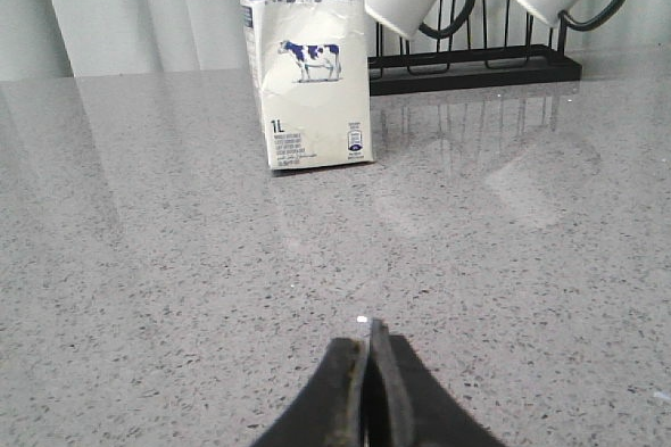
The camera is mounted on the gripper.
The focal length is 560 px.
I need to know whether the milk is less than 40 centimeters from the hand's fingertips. Yes.
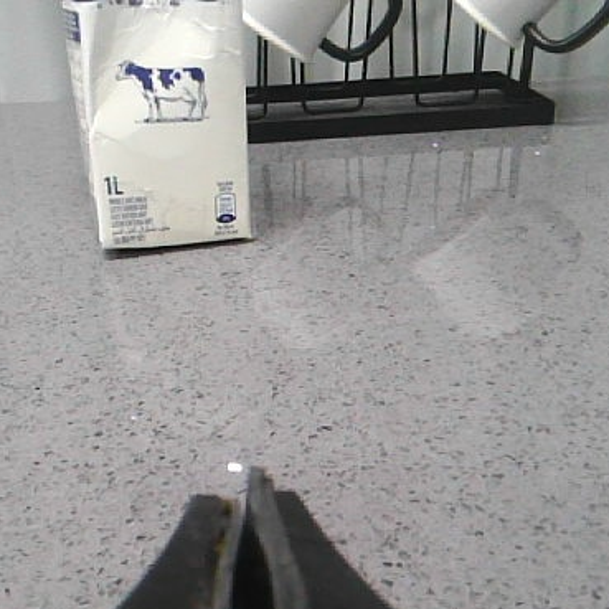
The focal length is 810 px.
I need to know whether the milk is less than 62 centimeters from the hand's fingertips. Yes.
